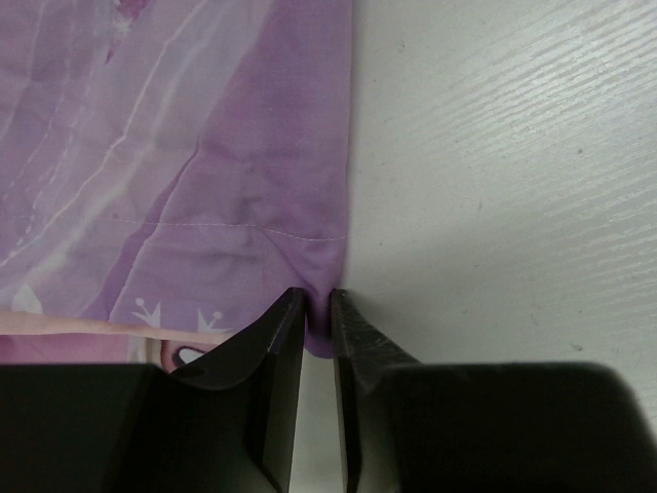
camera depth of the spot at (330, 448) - 0.151 metres
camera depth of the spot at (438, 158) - 0.121 metres
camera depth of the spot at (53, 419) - 0.031 metres
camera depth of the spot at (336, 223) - 0.138 metres
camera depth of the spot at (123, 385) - 0.033 metres
